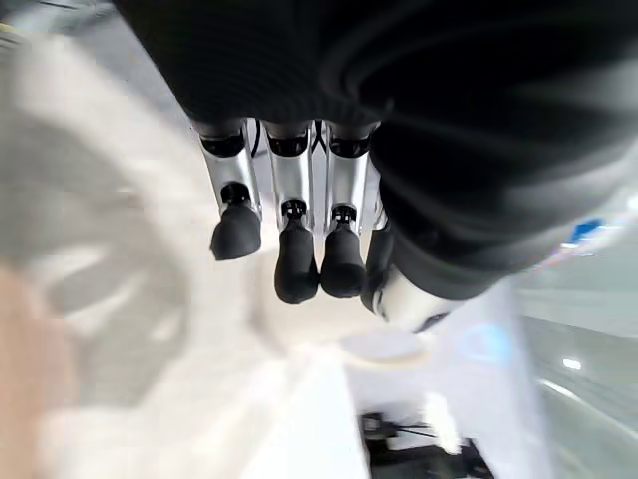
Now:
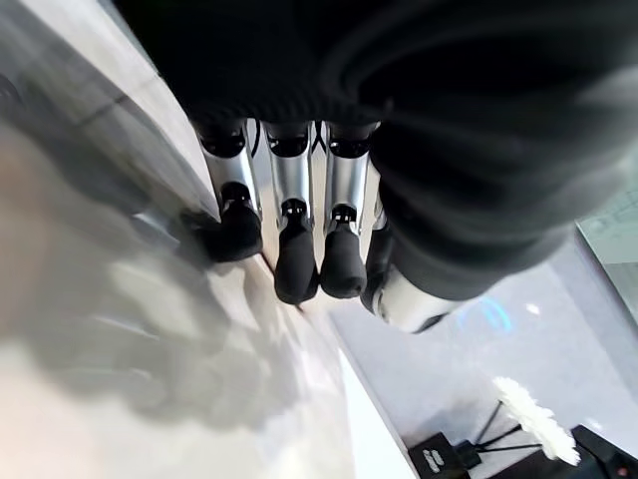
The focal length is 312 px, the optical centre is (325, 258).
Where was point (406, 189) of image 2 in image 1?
on the gripper
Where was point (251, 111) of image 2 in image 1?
on the gripper
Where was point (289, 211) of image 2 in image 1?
on the gripper
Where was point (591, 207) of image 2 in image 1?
on the gripper
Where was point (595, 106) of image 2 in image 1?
on the gripper
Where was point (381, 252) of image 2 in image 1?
on the gripper
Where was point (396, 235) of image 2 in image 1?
on the gripper
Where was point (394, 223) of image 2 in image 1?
on the gripper
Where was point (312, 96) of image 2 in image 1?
on the gripper
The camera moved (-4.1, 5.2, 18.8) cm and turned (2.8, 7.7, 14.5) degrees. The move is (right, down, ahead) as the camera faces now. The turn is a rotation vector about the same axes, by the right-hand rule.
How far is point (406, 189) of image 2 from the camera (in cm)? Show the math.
Match in image 1: it moves with the camera, so can't triangulate
Depth ≈ 6.7 cm
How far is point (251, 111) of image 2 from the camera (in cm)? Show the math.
Match in image 1: it moves with the camera, so can't triangulate
Depth ≈ 7.2 cm
